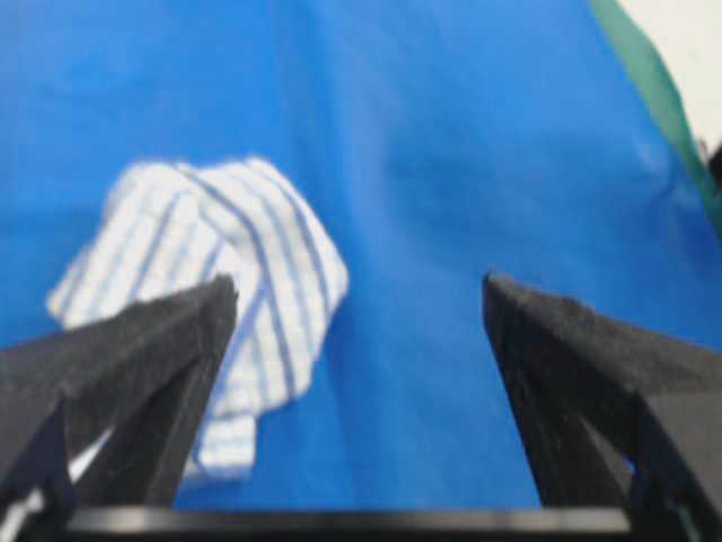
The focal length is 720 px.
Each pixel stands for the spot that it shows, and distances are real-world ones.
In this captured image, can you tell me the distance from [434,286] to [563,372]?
30.7 centimetres

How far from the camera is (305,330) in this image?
0.364 metres

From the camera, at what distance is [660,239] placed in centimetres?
45.3

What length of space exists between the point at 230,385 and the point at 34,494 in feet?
0.852

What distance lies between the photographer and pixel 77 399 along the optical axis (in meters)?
0.093

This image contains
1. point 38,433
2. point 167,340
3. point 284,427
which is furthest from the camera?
point 284,427

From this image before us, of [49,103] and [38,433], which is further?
[49,103]

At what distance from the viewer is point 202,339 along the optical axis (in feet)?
0.468

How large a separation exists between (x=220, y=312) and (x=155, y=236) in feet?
0.753

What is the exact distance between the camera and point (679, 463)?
0.286 feet

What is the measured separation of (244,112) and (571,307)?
1.276 ft

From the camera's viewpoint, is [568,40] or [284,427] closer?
[284,427]

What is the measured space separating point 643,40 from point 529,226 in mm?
234

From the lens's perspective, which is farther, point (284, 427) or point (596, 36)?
point (596, 36)

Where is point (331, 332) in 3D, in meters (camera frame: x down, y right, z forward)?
(0.037, -0.010, 0.397)

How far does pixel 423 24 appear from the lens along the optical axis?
56.0cm

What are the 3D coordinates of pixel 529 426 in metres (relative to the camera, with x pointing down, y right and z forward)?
(0.030, 0.034, 0.134)

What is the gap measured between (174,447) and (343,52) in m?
0.445

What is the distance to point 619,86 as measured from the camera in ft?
1.758

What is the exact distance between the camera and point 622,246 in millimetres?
448

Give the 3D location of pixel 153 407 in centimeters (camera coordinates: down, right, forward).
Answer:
(2.7, -3.7, 13.7)

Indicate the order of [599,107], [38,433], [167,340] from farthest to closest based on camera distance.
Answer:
[599,107], [167,340], [38,433]

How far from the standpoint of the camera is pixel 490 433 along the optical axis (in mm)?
369
